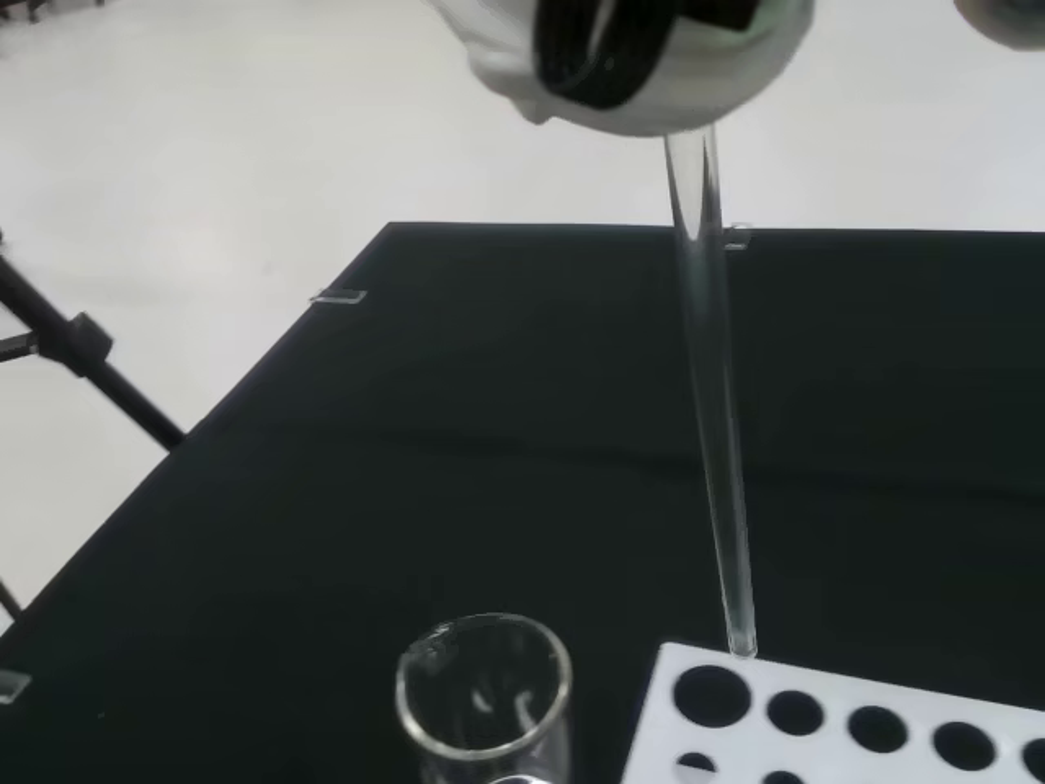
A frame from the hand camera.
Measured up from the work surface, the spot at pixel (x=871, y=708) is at eighty-six millimetres.
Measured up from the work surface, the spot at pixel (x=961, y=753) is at eighty-five millimetres.
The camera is four hundred five millimetres above the work surface.
